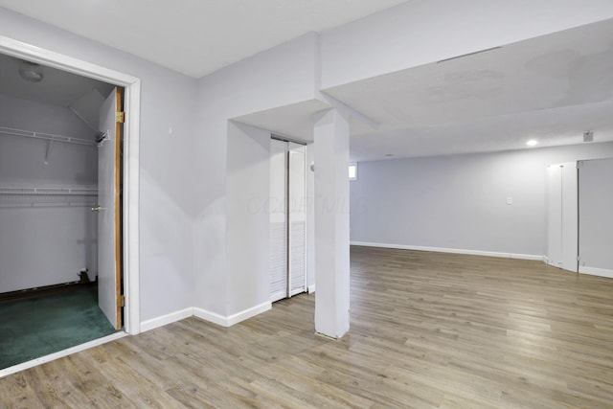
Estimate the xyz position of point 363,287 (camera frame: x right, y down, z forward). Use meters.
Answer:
(0.81, 1.19, 4.32)

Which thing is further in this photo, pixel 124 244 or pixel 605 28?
pixel 124 244

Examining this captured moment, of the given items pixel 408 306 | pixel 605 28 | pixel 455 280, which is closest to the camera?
pixel 605 28

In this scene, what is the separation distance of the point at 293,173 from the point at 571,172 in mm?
5010

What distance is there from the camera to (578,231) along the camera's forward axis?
17.0 ft

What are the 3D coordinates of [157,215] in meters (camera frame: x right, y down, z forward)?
(-1.42, 0.10, 2.87)

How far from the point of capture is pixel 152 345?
2535 mm

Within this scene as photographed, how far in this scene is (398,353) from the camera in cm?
242

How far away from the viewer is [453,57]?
1877 mm

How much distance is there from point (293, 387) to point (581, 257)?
228 inches

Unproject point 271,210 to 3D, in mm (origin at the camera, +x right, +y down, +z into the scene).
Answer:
(-409, 67, 3533)

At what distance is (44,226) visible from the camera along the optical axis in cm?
398

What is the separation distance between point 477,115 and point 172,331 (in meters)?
3.62

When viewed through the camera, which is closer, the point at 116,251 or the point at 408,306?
the point at 116,251

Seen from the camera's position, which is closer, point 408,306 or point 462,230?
point 408,306

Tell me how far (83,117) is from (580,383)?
19.3 feet

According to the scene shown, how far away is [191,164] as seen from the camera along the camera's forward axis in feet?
10.4

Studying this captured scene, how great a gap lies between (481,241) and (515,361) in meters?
5.14

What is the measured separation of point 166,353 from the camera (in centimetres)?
240

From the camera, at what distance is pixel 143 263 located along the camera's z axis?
9.06 feet

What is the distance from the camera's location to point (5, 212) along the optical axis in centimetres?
368

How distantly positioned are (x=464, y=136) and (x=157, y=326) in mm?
5285

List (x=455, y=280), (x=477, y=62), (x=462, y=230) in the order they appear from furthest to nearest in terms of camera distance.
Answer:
(x=462, y=230) → (x=455, y=280) → (x=477, y=62)
